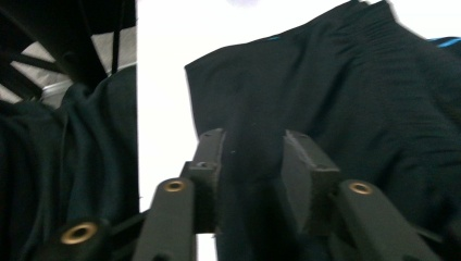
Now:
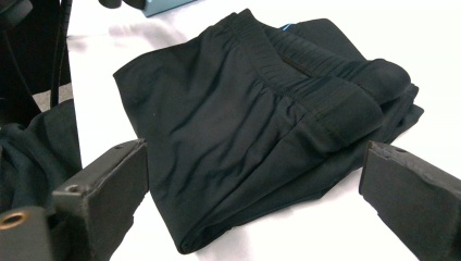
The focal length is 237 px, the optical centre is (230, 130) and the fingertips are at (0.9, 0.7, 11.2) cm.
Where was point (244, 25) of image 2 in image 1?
[377, 30]
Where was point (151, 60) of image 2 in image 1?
[234, 56]
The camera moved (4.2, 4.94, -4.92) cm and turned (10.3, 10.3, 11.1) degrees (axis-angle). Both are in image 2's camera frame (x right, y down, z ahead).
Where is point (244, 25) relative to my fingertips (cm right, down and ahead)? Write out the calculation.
Match in image 1: (377, 30)
Lens distortion: small
Corrected for the turn = (377, 30) rotated by (-10.3, -10.3, -11.1) degrees = (302, 64)
Parallax in x = 302 - 244 = 58 px
Pixels from centre = 302 - 230 = 72 px
Depth = (focal length * move right - pixels from centre * move ahead) / parallax = (237 * 4.2 - 72 * (-4.92)) / 58 = (995.4 - (-354.24)) / 58 = 1349.64 / 58 = 23.3 cm
Right of the camera = (x - centre x) * depth / focal length = (244 - 230) * 23.3 / 237 = 1.4 cm
Down from the camera = (y - centre y) * depth / focal length = (25 - 130) * 23.3 / 237 = -10.3 cm
From the fingertips = (right, down, depth) - fingertips = (1.4, -10.3, 23.3) - (0.9, 0.7, 11.2) = (0.5, -11.0, 12.1) cm
Between the fingers? no
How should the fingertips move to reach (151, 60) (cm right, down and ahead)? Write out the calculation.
Match in image 1: (234, 56)
Lens distortion: small
Corrected for the turn = (234, 56) rotated by (-10.3, -10.3, -11.1) degrees = (182, 104)
Parallax in y = 104 - 60 = 44 px
Pixels from centre = 104 - 130 = -26 px
Depth = (focal length * move down - pixels from centre * move ahead) / parallax = (237 * 4.94 - (-26) * (-4.92)) / 44 = (1170.78 - 127.92) / 44 = 1042.86 / 44 = 23.7 cm
Right of the camera = (x - centre x) * depth / focal length = (151 - 230) * 23.7 / 237 = -7.9 cm
Down from the camera = (y - centre y) * depth / focal length = (60 - 130) * 23.7 / 237 = -7.0 cm
From the fingertips = (right, down, depth) - fingertips = (-7.9, -7.0, 23.7) - (0.9, 0.7, 11.2) = (-8.8, -7.7, 12.5) cm
Between the fingers? no
